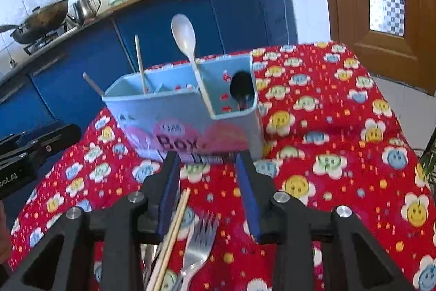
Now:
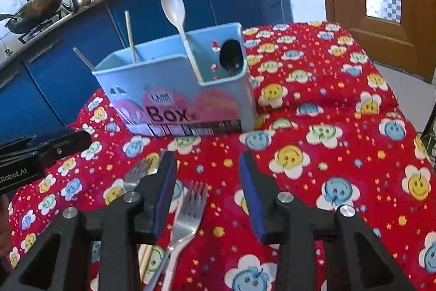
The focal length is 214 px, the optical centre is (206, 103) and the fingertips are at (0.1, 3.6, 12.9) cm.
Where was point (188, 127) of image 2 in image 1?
[198, 155]
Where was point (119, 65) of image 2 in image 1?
[129, 93]
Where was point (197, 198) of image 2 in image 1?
[208, 227]
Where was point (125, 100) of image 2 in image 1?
[135, 127]
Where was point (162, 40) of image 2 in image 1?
[172, 68]
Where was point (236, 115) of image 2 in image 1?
[246, 146]
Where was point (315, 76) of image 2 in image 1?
[322, 103]
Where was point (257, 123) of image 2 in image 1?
[265, 151]
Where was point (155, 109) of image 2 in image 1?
[166, 138]
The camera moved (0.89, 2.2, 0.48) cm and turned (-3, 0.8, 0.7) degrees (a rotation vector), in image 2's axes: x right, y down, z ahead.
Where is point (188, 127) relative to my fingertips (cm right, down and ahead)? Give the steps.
In image 1: (198, 155)
Lens distortion: too large to triangulate
Depth by eye ≈ 25.6 cm
Right of the camera = (x - centre x) × depth / focal length = (188 - 206) × 25.6 / 214 = -2.2 cm
Down from the camera = (y - centre y) × depth / focal length = (127 - 103) × 25.6 / 214 = 2.9 cm
Offset = (right, down, depth) - fingertips = (-2.2, 2.9, 25.6) - (0.1, 3.6, 12.9) = (-2.3, -0.7, 12.7) cm
Between the fingers? no
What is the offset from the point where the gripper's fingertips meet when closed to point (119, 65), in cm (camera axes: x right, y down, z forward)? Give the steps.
In image 1: (129, 93)
Lens distortion: too large to triangulate
Depth by eye ≈ 29.3 cm
Right of the camera ≈ -12.9 cm
Down from the camera ≈ -5.6 cm
Offset = (right, down, depth) - fingertips = (-12.9, -5.6, 29.3) - (0.1, 3.6, 12.9) = (-13.0, -9.2, 16.4) cm
Between the fingers? no
